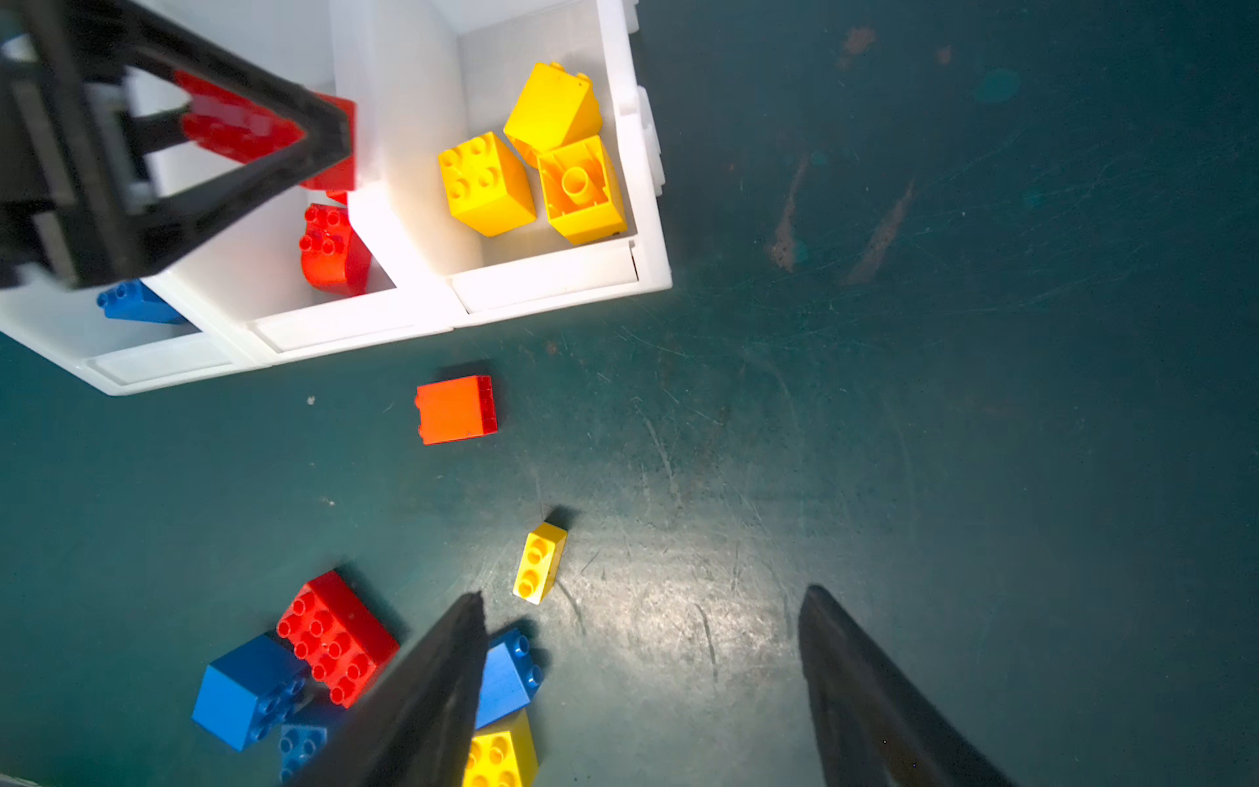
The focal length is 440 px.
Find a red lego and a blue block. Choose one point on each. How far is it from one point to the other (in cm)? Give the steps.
Red lego: at (330, 627), depth ≈ 25.4 cm
Blue block: at (256, 681), depth ≈ 25.6 cm
Difference in the image plane ≈ 5.4 cm
Depth difference = 25.6 − 25.4 = 0.2 cm
Straight-line distance = √(difference in the image plane² + depth difference²) = √(5.4² + 0.2²) = 5.4 cm
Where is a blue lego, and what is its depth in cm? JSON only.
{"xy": [128, 302], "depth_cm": 26.3}
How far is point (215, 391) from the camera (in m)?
0.299
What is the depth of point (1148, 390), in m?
0.200
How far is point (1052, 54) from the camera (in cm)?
21.2
